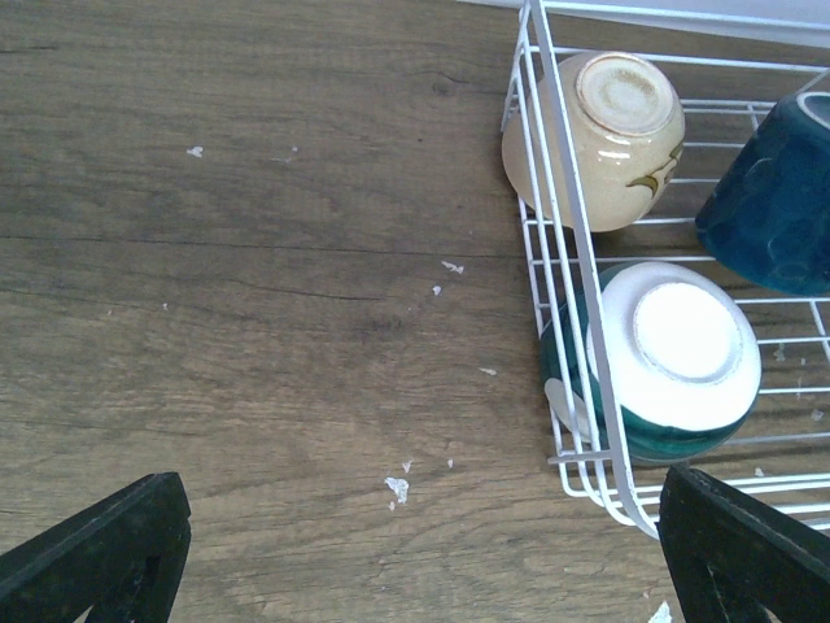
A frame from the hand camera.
If the goal is alignment with the rack at 759,461, is the correct sideways move for the gripper right or left? right
So, the dark blue mug or the bowl at 681,344, which would you say is closer to the gripper's fingertips? the bowl
Assuming the bowl at 681,344 stays put, should the rack at 759,461 be carried down or up in the picture to reach it? up
